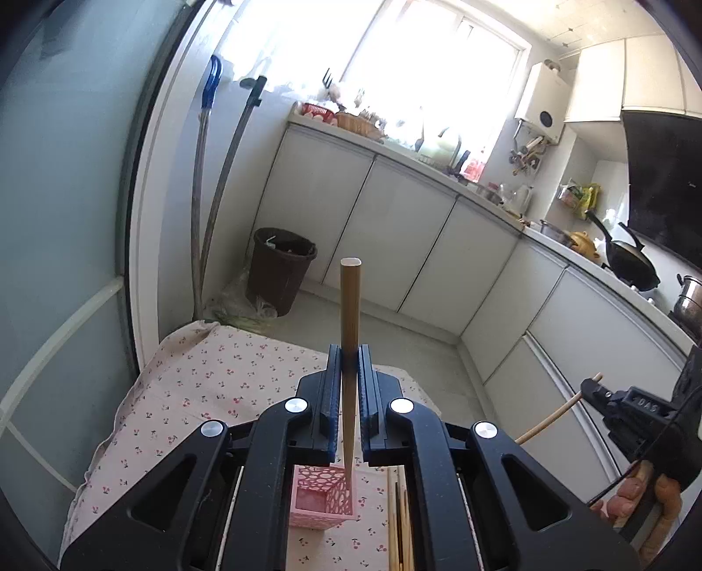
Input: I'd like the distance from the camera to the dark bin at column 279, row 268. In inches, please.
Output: Depth: 37.7 inches.
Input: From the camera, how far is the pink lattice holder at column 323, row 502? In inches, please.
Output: About 11.8 inches from the camera.
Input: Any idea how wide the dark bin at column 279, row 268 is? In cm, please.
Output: It measures about 21.3 centimetres.
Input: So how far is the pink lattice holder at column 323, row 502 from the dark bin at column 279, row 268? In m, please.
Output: Approximately 0.790 metres.
